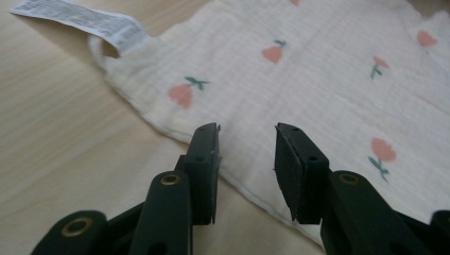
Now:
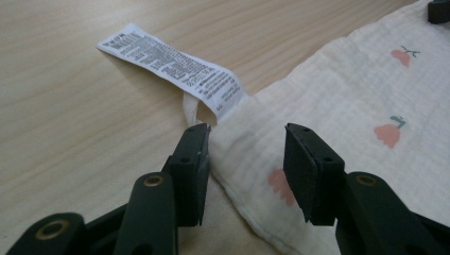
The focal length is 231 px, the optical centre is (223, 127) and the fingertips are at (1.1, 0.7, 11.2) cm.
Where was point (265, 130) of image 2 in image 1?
[166, 60]
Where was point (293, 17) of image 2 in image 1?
out of view
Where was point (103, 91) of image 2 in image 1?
[18, 45]
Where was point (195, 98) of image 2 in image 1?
[97, 36]
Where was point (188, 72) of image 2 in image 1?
[92, 20]
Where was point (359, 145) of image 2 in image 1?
[250, 63]
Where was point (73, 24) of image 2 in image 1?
out of view
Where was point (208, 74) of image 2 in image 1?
[110, 20]
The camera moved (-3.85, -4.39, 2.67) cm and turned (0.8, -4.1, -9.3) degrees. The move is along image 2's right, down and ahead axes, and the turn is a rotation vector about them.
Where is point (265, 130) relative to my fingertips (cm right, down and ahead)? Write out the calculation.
Same point in image 1: (166, 60)
Lens distortion: small
Without the rotation = (166, 60) rotated by (-0.8, 4.1, 9.3) degrees = (194, 57)
Parallax in y = 57 - 130 = -73 px
Pixels from centre = 57 - 127 = -70 px
Depth = (focal length * move down - pixels from centre * move ahead) / parallax = (231 * (-4.39) - (-70) * 2.67) / (-73) = (-1014.09 - (-186.9)) / (-73) = -827.19 / (-73) = 11.3 cm
Right of the camera = (x - centre x) * depth / focal length = (265 - 223) * 11.3 / 231 = 2.1 cm
Down from the camera = (y - centre y) * depth / focal length = (130 - 127) * 11.3 / 231 = 0.1 cm
From the fingertips = (right, down, depth) - fingertips = (2.1, 0.1, 11.3) - (1.1, 0.7, 11.2) = (1.0, -0.6, 0.1) cm
Between the fingers? yes
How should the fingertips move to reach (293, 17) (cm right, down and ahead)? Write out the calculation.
Same point in image 1: out of view, so can't triangulate
Depth ≈ 17.9 cm
Right of the camera = (x - centre x) * depth / focal length = (293 - 223) * 17.9 / 231 = 5.4 cm
Down from the camera = (y - centre y) * depth / focal length = (17 - 127) * 17.9 / 231 = -8.5 cm
From the fingertips = (right, down, depth) - fingertips = (5.4, -8.5, 17.9) - (1.1, 0.7, 11.2) = (4.3, -9.2, 6.7) cm
Between the fingers? no
